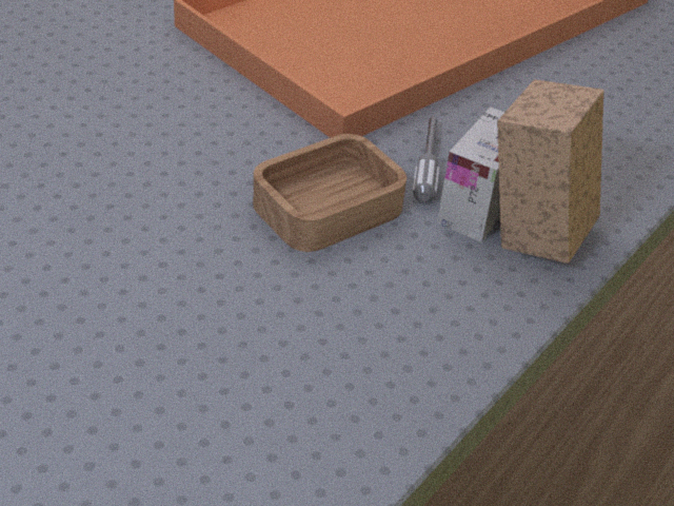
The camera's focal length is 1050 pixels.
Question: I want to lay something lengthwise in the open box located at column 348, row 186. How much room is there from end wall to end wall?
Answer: 74 millimetres

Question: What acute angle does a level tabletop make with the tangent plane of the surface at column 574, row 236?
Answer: 78°

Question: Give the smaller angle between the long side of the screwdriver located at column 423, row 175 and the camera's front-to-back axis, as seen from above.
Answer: 4°

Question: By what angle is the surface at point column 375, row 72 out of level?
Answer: 0°

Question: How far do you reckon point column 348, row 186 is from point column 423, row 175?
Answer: 48 millimetres

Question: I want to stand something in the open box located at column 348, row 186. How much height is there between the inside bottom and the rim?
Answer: 19 millimetres

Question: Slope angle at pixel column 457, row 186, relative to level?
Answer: 90°

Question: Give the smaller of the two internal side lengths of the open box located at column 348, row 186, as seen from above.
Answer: 53 millimetres

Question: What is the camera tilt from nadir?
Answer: 49°

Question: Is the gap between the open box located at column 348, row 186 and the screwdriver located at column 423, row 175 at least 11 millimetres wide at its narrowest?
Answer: No

